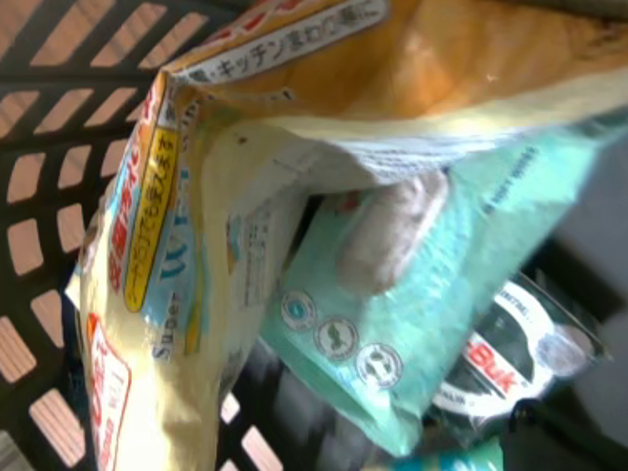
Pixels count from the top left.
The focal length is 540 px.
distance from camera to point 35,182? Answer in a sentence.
From where the picture was taken, point 35,182 is about 18.2 cm away.
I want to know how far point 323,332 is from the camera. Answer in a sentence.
The distance from the camera to point 323,332 is 17.8 cm.
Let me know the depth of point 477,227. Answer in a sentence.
Point 477,227 appears at a camera distance of 15.9 cm.
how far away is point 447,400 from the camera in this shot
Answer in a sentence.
Point 447,400 has a depth from the camera of 20.8 cm.
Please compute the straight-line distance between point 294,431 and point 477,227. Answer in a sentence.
As the crow flies, point 294,431 to point 477,227 is 14.8 cm.
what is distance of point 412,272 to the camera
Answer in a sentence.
From the lens, point 412,272 is about 16.6 cm away.
